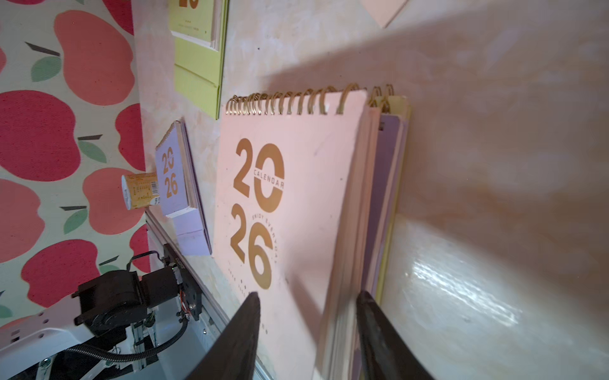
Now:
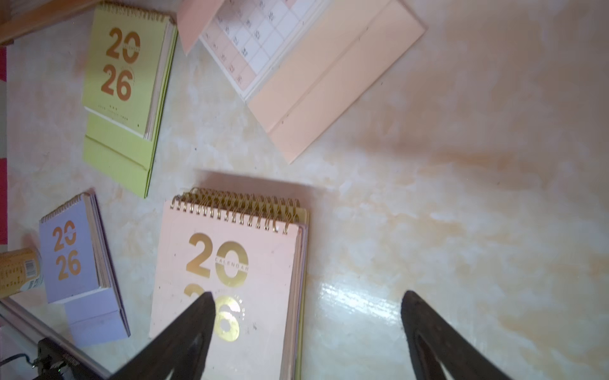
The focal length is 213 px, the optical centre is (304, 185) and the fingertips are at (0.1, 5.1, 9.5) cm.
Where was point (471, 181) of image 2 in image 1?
out of view
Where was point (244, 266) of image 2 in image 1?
[279, 181]
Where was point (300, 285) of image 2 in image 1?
[376, 220]
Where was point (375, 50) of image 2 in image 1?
out of view
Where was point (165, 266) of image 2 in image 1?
[221, 183]
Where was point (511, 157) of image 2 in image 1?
out of view
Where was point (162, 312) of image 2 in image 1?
[218, 231]
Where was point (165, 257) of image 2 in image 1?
[221, 173]
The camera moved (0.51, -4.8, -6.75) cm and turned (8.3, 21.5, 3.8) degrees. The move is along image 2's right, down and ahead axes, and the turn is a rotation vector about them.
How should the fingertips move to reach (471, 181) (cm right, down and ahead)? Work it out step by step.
Match in image 1: out of view, so can't triangulate
Depth ≈ 16.1 cm
Right of the camera = (x - centre x) * depth / focal length = (471 - 304) * 16.1 / 213 = 12.6 cm
Down from the camera = (y - centre y) * depth / focal length = (181 - 185) * 16.1 / 213 = -0.3 cm
Offset = (right, down, depth) - fingertips = (12.6, -0.3, 16.1) - (0.1, 5.1, 9.5) = (12.5, -5.4, 6.6) cm
Would the fingertips close on that exact spot? no
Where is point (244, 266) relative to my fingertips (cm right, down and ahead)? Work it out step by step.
Match in image 1: (279, 181)
Lens distortion: small, but non-square pixels can throw off triangulation
Depth ≈ 18.0 cm
Right of the camera ≈ -5.1 cm
Down from the camera ≈ 6.4 cm
Offset = (right, down, depth) - fingertips = (-5.1, 6.4, 18.0) - (0.1, 5.1, 9.5) = (-5.2, 1.3, 8.5) cm
Would the fingertips close on that exact spot? no
